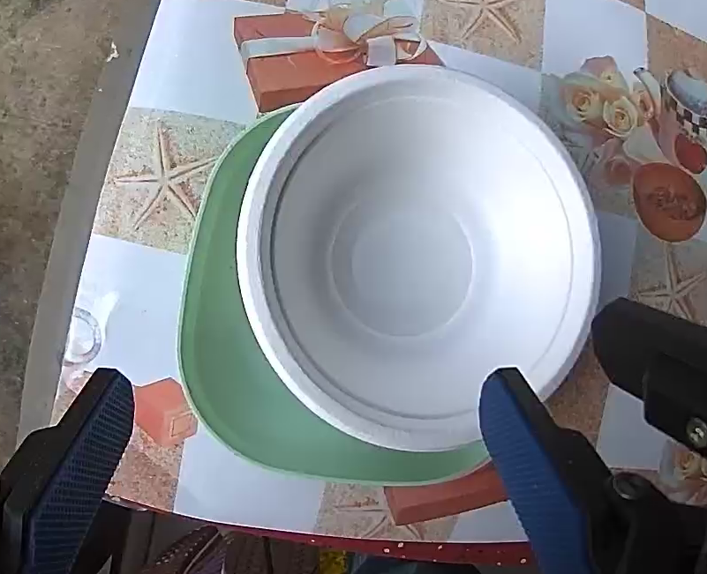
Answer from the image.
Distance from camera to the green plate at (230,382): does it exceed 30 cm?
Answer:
no
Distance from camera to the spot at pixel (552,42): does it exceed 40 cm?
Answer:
no
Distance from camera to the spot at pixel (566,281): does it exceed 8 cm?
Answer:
yes
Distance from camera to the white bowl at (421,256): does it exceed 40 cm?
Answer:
no
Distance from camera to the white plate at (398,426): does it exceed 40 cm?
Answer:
no
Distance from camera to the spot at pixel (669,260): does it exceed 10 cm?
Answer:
yes
